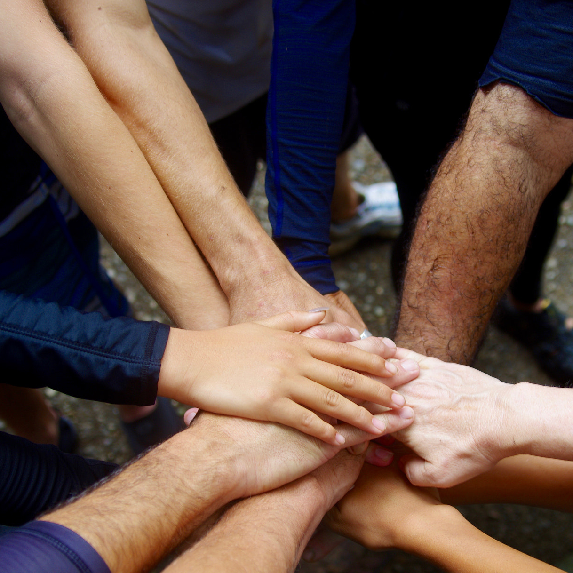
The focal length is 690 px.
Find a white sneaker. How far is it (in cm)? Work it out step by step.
Location: (369, 217)
Opposite edges: (330, 252), (396, 193)
Apparent size = √((396 − 330)² + (252 − 193)²) = 89 px
Real size ≈ 15.0 cm
Depth = focal length × real size / apparent size = 690 × 15.0 / 89 = 116.3 cm
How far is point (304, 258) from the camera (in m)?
0.685
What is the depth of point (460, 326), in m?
0.668
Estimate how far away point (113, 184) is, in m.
0.619
